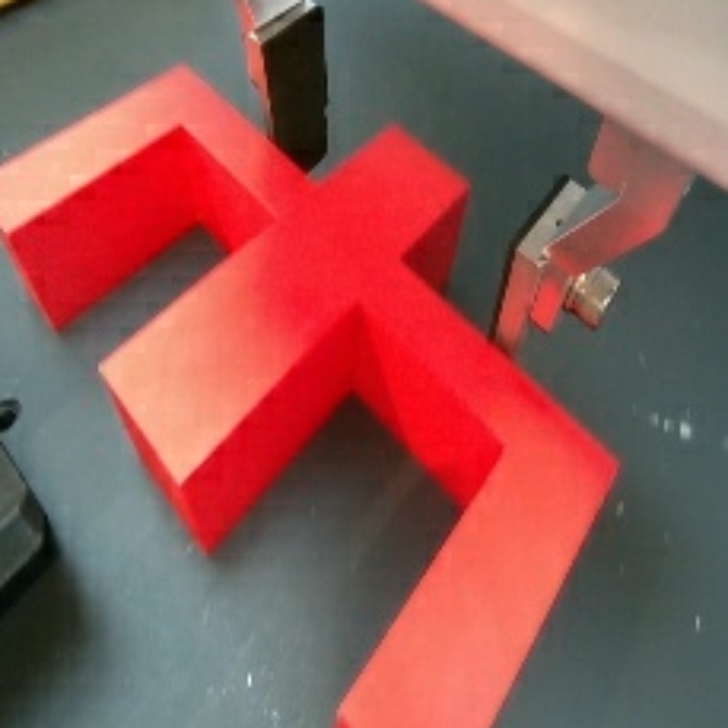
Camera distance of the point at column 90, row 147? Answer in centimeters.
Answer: Somewhere near 13.9 centimeters.
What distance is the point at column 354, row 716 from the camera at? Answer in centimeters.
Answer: I'd say 8.2 centimeters.
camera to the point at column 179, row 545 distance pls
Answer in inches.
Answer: Roughly 4.8 inches from the viewpoint.
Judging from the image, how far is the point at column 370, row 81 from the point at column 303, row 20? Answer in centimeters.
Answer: Roughly 7.6 centimeters.
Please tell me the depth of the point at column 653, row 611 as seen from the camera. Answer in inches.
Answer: 4.8 inches or so.
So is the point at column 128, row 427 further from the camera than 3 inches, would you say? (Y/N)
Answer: Y.
